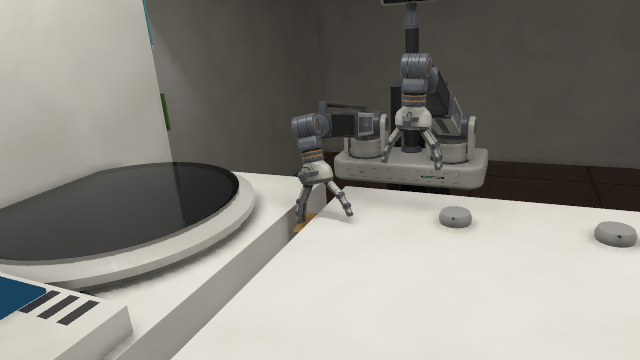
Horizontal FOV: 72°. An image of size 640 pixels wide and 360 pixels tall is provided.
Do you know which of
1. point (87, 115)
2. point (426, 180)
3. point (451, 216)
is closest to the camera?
point (451, 216)

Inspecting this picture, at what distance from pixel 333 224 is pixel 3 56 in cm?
101.0

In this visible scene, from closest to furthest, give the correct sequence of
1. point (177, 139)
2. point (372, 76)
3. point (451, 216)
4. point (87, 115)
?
point (451, 216) < point (87, 115) < point (177, 139) < point (372, 76)

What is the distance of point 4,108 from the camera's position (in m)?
1.22

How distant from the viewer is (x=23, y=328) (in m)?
0.72

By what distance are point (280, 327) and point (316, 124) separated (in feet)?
1.85

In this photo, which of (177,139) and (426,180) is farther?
(177,139)

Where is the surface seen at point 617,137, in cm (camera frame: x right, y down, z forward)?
(289.7, -41.4, 429.2)

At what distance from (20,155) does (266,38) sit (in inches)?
122.00

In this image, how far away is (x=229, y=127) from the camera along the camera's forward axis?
366.2cm

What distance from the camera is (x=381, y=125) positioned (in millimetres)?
1749

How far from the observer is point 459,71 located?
466.8cm

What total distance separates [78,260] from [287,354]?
515 millimetres

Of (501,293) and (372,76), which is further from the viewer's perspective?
(372,76)

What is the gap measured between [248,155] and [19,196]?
2707 mm

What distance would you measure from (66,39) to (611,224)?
62.64 inches

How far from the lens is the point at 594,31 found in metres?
4.08

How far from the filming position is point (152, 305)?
2.829 ft

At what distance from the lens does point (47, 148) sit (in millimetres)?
1338

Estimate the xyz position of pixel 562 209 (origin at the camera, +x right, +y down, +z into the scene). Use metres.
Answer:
(0.642, 0.078, 1.167)

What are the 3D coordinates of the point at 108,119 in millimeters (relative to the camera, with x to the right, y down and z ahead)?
(-734, -210, 1530)

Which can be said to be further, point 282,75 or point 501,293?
point 282,75

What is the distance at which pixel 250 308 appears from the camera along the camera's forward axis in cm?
84.9
